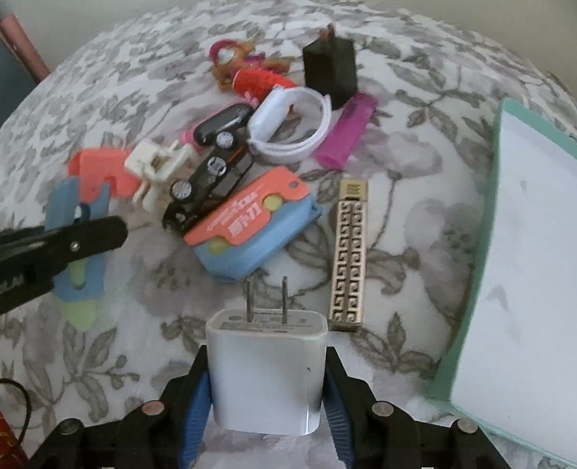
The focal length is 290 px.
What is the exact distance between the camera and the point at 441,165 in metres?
0.179

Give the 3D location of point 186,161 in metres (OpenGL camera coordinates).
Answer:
(-0.059, 0.044, -0.163)

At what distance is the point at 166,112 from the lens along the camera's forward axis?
248 millimetres

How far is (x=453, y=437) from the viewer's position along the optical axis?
0.187ft

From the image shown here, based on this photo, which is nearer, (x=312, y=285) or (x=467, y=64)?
(x=312, y=285)

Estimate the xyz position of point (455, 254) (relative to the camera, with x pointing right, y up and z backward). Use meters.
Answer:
(0.096, -0.008, -0.149)

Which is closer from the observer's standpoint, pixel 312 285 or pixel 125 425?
pixel 125 425

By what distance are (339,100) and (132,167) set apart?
0.156 meters

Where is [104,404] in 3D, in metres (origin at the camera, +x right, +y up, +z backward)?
(-0.110, -0.099, -0.127)

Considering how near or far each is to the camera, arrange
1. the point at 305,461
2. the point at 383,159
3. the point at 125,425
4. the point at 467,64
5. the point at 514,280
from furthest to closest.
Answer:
the point at 467,64 → the point at 383,159 → the point at 514,280 → the point at 305,461 → the point at 125,425

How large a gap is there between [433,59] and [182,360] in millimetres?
345

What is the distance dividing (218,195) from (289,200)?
4.0 cm

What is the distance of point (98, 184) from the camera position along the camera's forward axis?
0.136m

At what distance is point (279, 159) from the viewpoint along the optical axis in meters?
0.190

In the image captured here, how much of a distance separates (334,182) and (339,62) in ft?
0.307

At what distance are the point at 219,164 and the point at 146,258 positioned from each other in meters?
0.076

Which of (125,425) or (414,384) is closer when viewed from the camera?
(125,425)

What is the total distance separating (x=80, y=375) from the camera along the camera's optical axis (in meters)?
0.137

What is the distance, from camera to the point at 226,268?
0.468 feet

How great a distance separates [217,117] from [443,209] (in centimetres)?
15.3

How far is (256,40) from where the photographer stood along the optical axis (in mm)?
299

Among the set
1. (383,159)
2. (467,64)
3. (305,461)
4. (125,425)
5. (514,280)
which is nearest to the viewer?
(125,425)

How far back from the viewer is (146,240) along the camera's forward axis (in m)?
0.179
